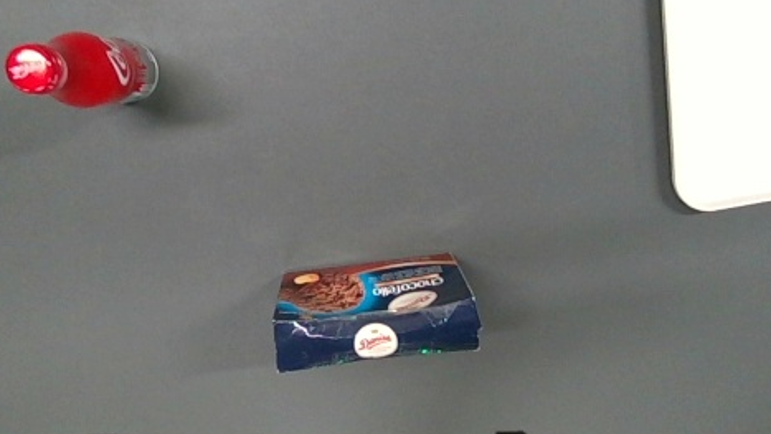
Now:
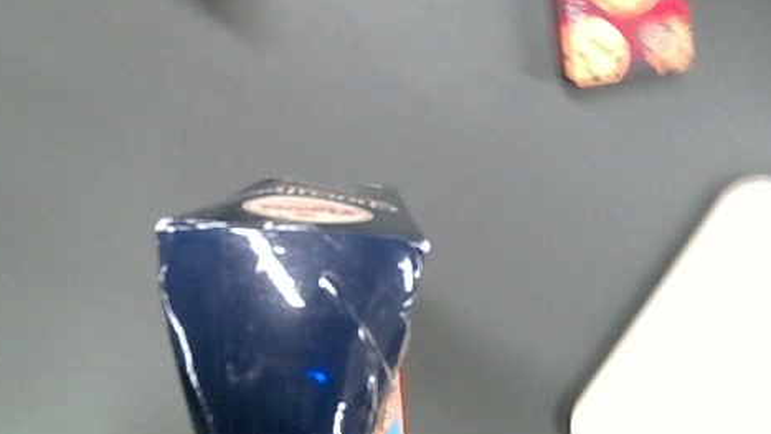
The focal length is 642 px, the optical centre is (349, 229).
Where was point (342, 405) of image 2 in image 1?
moved
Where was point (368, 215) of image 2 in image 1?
moved
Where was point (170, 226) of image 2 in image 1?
moved
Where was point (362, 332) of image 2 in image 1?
moved
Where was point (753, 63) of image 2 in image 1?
out of view
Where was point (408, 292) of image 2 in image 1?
moved
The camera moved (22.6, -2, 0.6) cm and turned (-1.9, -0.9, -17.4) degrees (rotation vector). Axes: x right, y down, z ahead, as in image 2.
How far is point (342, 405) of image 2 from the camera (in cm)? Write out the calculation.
In image 1: it moved, so can't triangulate
Depth by eye ≈ 9.4 cm
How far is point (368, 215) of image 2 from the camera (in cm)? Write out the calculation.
In image 1: it moved, so can't triangulate
Depth by eye ≈ 11.4 cm
